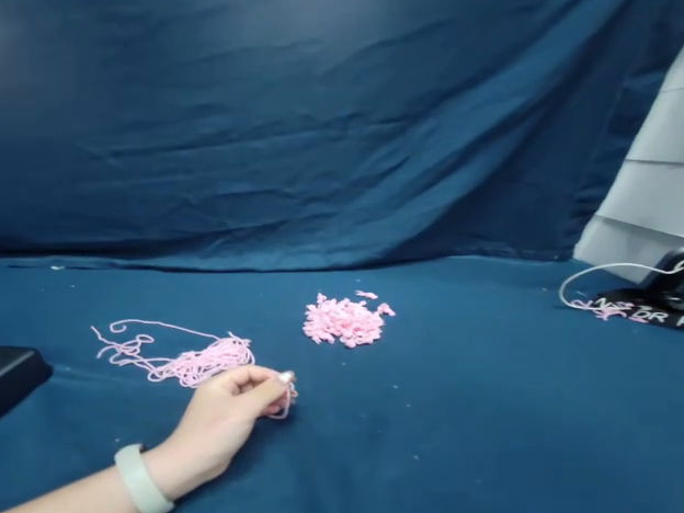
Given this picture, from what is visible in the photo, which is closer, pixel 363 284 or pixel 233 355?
pixel 233 355

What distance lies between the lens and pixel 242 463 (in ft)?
0.812

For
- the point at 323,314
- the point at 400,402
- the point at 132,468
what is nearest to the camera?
the point at 132,468

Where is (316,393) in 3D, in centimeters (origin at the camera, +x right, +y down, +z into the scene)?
(-2.7, 18.8, 33.9)

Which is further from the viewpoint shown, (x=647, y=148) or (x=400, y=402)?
(x=647, y=148)

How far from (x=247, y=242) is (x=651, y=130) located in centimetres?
70.2

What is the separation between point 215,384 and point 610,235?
79.1 cm

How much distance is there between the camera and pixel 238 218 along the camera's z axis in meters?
0.669

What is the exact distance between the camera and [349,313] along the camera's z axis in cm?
48.7

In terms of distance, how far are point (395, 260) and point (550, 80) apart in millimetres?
433

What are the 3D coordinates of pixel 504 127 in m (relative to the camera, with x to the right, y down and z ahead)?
(0.260, -0.278, 0.649)

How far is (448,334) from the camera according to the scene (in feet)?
1.565

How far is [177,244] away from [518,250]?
2.346ft

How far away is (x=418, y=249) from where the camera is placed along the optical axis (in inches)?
29.44

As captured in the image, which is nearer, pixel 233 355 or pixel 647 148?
pixel 233 355

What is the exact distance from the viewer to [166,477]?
0.642 ft

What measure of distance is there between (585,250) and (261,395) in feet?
2.580

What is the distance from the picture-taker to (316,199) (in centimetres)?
67.9

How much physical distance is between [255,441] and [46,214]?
66.3 centimetres

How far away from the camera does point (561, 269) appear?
2.499ft

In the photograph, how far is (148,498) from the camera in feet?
0.601

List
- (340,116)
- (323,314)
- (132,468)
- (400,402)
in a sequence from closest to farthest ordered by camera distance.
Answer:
(132,468)
(400,402)
(323,314)
(340,116)

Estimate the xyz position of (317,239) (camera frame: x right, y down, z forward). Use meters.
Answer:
(-0.051, -0.043, 0.690)
